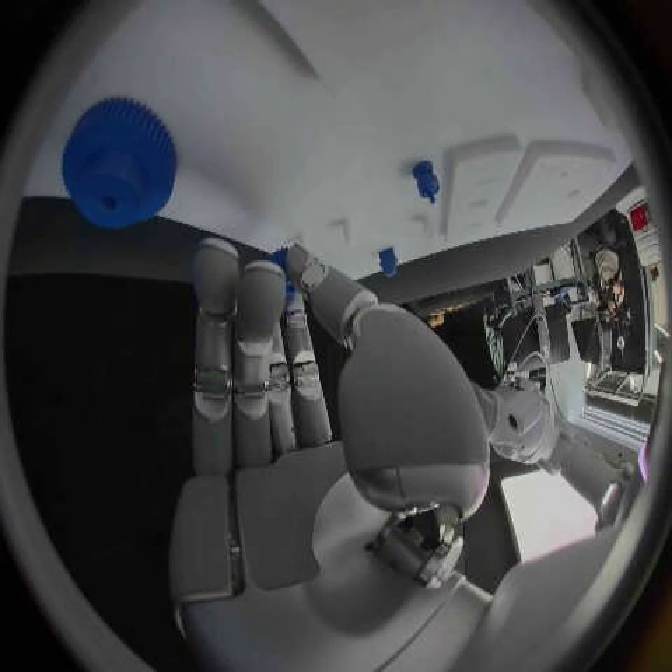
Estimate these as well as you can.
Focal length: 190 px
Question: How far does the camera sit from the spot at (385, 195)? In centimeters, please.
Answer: about 11.8 centimetres

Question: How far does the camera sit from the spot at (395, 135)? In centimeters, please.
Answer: about 7.2 centimetres

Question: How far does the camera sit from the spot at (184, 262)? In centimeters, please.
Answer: about 14.9 centimetres

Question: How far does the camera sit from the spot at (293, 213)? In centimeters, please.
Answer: about 12.4 centimetres

